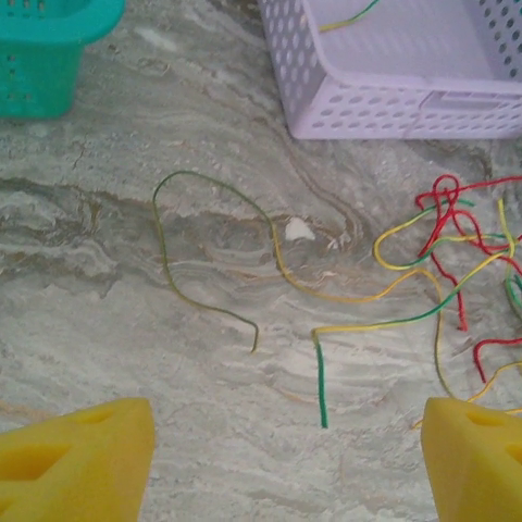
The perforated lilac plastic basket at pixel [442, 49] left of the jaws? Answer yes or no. No
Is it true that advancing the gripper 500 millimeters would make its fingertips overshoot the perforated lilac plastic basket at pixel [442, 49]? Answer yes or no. Yes
